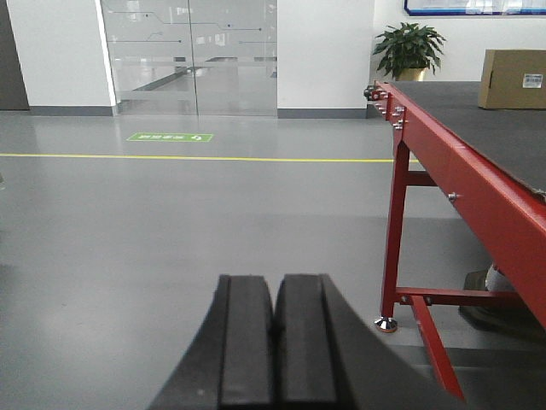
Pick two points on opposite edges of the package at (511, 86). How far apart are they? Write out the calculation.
Physical size ≈ 15.6 cm
Edge pixels: (511, 108), (512, 49)
Apparent size = √((512 − 511)² + (108 − 49)²) = 59 px
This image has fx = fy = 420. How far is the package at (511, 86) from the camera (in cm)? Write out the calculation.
Distance = focal length × physical size ÷ apparent size = 420 × 15.6 ÷ 59 = 111.1 cm
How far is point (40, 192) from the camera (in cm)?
258.7
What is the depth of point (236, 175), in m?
2.82
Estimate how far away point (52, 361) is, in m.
1.32
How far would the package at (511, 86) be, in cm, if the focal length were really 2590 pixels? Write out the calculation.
Distance = focal length × physical size ÷ apparent size = 2590 × 15.6 ÷ 59 = 684.8 cm
